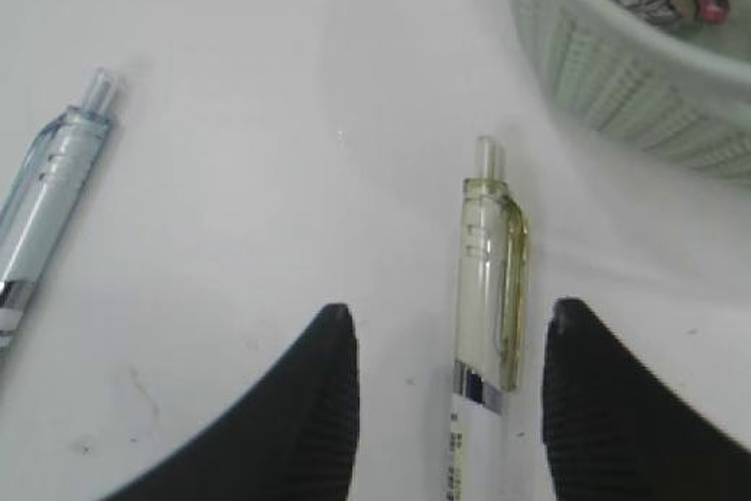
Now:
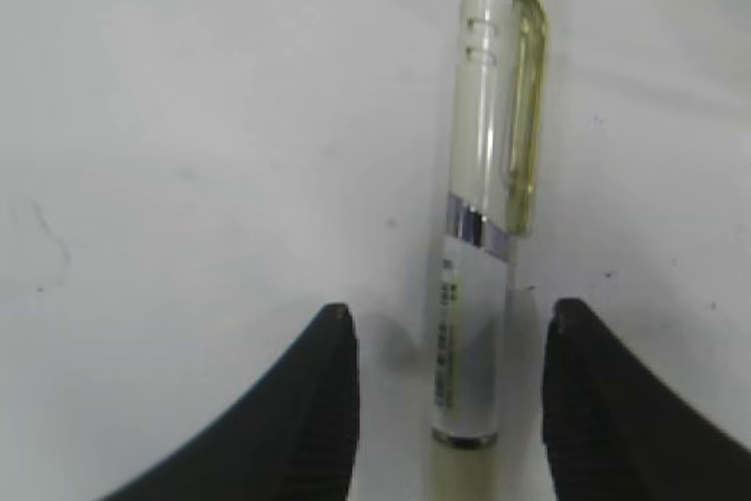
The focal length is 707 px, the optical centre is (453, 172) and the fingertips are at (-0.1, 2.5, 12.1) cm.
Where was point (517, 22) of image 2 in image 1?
[505, 226]
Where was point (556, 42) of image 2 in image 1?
[536, 239]
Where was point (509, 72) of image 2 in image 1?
[499, 263]
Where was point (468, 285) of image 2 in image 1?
[470, 433]
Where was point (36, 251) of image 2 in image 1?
[132, 403]
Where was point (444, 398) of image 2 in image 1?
out of view
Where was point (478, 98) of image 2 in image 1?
[476, 285]
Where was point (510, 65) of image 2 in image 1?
[500, 258]
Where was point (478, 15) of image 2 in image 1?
[475, 222]
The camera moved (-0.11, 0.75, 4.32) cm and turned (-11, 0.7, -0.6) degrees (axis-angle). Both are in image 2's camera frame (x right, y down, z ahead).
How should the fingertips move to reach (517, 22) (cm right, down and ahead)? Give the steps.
Same point in image 1: (505, 226)
Lens distortion: small
With the camera's turn undone = (505, 226) rotated by (11, -0.7, 0.6) degrees = (497, 90)
Disparity in y = 90 - 22 = 68 px
Pixels from centre = 90 - 172 = -82 px
Depth = (focal length * move down - pixels from centre * move ahead) / disparity = (707 * 0.75 - (-82) * 4.32) / 68 = (530.25 - (-354.24)) / 68 = 884.49 / 68 = 13.0 cm
Right of the camera = (x - centre x) * depth / focal length = (517 - 453) * 13.0 / 707 = 1.2 cm
Down from the camera = (y - centre y) * depth / focal length = (22 - 172) * 13.0 / 707 = -2.8 cm
From the fingertips = (right, down, depth) - fingertips = (1.2, -2.8, 13.0) - (-0.1, 2.5, 12.1) = (1.3, -5.3, 0.9) cm
Is that point where the fingertips would close? no
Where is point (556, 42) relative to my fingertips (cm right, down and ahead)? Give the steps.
Same point in image 1: (536, 239)
Lens distortion: small
With the camera's turn undone = (536, 239) rotated by (11, -0.7, 0.6) degrees = (527, 104)
Disparity in y = 104 - 42 = 62 px
Pixels from centre = 104 - 172 = -68 px
Depth = (focal length * move down - pixels from centre * move ahead) / disparity = (707 * 0.75 - (-68) * 4.32) / 62 = (530.25 - (-293.76)) / 62 = 824.01 / 62 = 13.3 cm
Right of the camera = (x - centre x) * depth / focal length = (556 - 453) * 13.3 / 707 = 1.9 cm
Down from the camera = (y - centre y) * depth / focal length = (42 - 172) * 13.3 / 707 = -2.4 cm
From the fingertips = (right, down, depth) - fingertips = (1.9, -2.4, 13.3) - (-0.1, 2.5, 12.1) = (2.0, -4.9, 1.2) cm
Is that point where the fingertips would close? no
